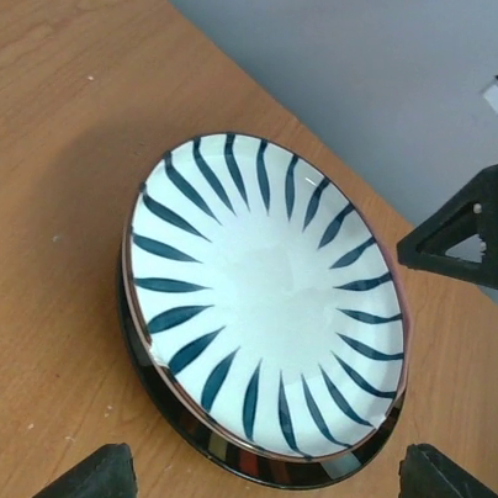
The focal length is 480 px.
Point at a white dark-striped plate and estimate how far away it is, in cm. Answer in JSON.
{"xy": [260, 286], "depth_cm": 30.0}
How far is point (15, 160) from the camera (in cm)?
28.0
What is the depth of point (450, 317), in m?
0.463
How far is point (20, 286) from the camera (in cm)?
25.4
